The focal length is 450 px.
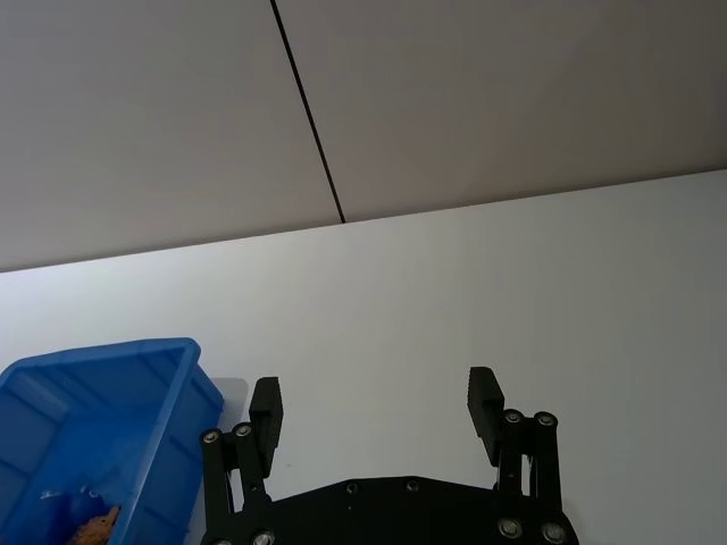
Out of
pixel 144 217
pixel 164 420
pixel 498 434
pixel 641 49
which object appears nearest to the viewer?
pixel 498 434

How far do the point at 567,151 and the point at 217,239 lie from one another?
0.433m

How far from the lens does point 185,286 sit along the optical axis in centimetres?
52.7

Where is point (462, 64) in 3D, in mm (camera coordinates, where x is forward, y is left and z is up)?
(414, -95, 195)

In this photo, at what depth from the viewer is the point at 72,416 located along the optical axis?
412 millimetres

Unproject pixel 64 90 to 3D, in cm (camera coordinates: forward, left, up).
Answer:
(46.1, 30.9, 19.0)

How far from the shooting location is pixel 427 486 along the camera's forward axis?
12.1 cm

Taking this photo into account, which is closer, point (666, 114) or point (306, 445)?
point (306, 445)

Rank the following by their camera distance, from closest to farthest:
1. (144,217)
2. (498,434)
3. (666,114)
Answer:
(498,434) < (666,114) < (144,217)

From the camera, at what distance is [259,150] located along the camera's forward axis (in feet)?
1.623

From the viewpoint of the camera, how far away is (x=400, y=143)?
0.477 meters

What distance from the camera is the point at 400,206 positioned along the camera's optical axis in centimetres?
53.4

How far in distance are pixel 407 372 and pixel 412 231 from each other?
0.605ft

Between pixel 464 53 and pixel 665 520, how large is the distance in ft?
1.268

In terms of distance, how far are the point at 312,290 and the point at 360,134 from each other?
172mm

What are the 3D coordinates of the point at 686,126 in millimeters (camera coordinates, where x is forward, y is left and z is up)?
(438, -322, 145)

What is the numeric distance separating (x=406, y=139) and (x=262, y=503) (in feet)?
1.346

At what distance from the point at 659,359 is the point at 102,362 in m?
0.439

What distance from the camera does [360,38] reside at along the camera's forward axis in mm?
405

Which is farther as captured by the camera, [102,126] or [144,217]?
[144,217]

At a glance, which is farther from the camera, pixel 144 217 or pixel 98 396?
pixel 144 217

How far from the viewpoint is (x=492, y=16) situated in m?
0.384

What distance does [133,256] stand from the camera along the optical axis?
0.599m
